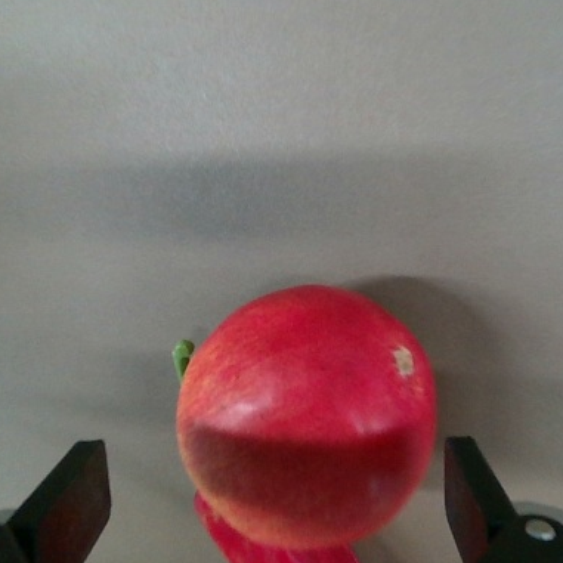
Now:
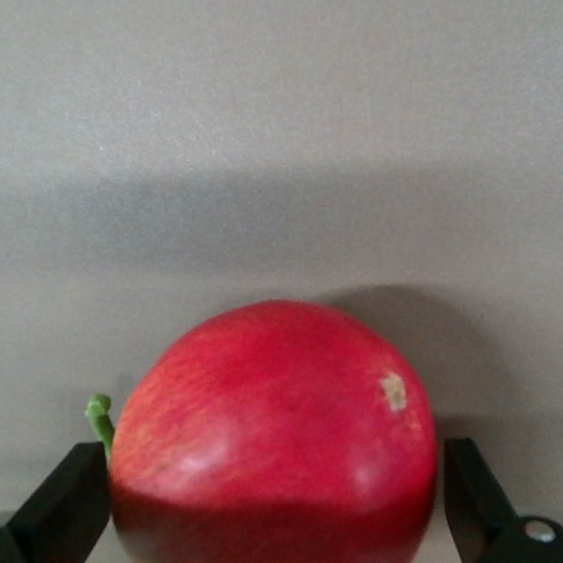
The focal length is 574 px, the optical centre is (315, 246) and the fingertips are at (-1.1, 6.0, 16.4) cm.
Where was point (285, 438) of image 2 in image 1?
[317, 390]
